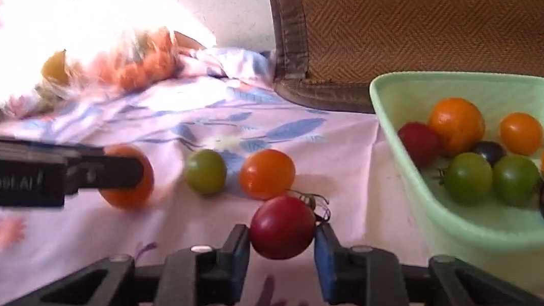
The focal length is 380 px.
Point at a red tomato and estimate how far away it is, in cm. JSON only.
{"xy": [281, 229], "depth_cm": 13.3}
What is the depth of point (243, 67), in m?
0.40
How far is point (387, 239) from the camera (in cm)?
18.1
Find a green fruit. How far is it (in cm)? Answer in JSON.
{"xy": [467, 179], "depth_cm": 18.4}
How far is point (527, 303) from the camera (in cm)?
5.9
